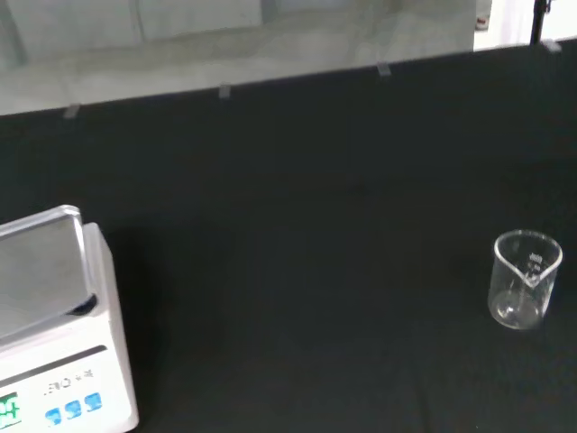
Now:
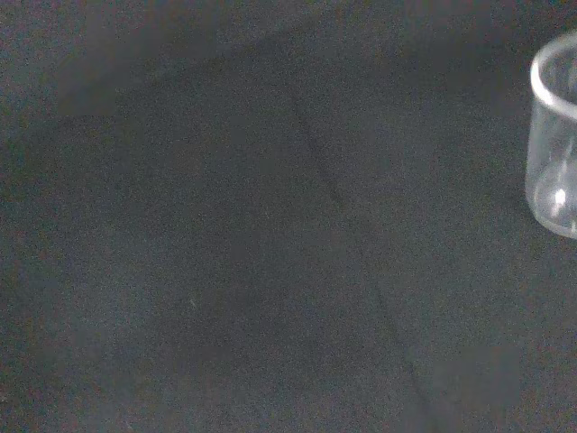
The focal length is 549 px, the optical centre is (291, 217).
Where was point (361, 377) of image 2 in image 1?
[392, 364]
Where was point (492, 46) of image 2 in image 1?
[495, 219]
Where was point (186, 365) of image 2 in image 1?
[301, 341]
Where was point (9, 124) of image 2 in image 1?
[200, 192]
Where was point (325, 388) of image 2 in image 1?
[373, 365]
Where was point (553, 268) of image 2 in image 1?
[497, 336]
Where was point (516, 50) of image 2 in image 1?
[507, 225]
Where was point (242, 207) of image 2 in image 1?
[339, 271]
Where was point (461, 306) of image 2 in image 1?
[448, 343]
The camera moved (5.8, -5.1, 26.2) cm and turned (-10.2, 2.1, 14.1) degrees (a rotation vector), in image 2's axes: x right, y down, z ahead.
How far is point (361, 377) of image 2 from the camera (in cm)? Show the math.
Match in image 1: (392, 364)
Lens distortion: small
With the camera's turn undone = (392, 364) rotated by (10.2, -2.1, -14.1) degrees = (389, 238)
Shift in y = 238 - 377 = -139 px
Pixels from centre = 238 - 217 = 21 px
Depth = (focal length * move down - pixels from centre * move ahead) / shift = (549 * (-5.1) - 21 * 26.2) / (-139) = (-2799.9 - 550.2) / (-139) = -3350.1 / (-139) = 24.1 cm
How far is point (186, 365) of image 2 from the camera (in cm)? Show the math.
Match in image 1: (301, 341)
Lens distortion: small
With the camera's turn undone = (301, 341) rotated by (10.2, -2.1, -14.1) degrees = (298, 239)
Shift in y = 239 - 365 = -126 px
Pixels from centre = 239 - 217 = 22 px
Depth = (focal length * move down - pixels from centre * move ahead) / shift = (549 * (-5.1) - 22 * 26.2) / (-126) = (-2799.9 - 576.4) / (-126) = -3376.3 / (-126) = 26.8 cm
